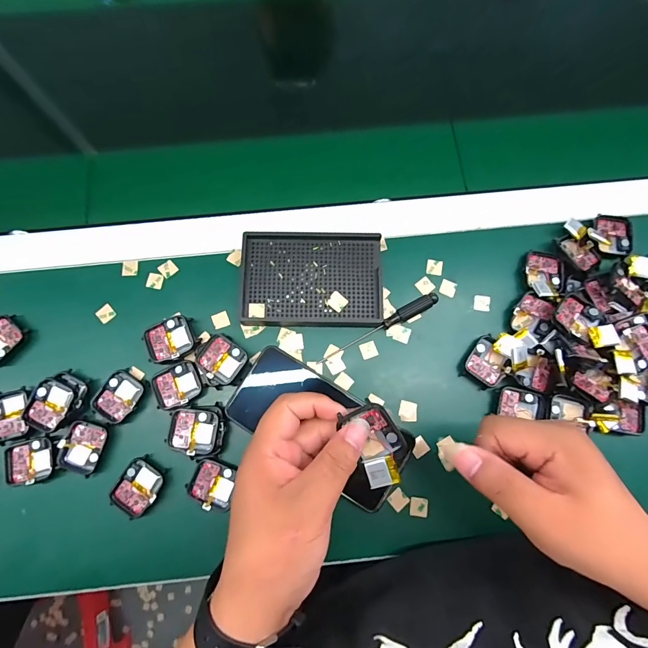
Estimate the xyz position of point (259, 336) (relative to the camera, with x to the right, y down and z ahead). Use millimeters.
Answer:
(-64, 12, 353)

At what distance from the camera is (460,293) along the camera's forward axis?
1.186ft

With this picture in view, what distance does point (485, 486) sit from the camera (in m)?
0.211

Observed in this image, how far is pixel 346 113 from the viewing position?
2.880ft

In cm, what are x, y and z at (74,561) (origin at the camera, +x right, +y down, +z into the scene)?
(-21.8, 20.7, 31.1)

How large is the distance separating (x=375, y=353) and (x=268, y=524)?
0.605 ft

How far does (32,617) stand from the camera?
3.009 ft

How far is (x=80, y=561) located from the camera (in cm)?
31.1

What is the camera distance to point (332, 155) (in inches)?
18.74

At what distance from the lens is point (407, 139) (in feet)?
1.453

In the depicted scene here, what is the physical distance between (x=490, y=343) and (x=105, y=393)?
368mm

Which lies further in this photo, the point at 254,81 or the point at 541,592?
the point at 254,81

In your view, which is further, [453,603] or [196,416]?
[196,416]

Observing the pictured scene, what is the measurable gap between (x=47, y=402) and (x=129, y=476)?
0.330 ft

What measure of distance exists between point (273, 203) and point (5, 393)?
368mm

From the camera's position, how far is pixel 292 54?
2.703ft

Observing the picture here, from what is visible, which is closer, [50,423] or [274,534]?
[274,534]

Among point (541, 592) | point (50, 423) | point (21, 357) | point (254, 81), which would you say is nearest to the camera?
point (541, 592)

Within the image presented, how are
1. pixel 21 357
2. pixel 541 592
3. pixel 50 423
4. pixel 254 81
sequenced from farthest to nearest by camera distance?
pixel 254 81 → pixel 21 357 → pixel 50 423 → pixel 541 592

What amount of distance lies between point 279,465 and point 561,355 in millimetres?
263

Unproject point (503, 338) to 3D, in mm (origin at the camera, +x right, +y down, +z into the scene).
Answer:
(167, 14, 331)

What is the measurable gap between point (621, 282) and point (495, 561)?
0.890 feet

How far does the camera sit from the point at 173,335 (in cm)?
33.8
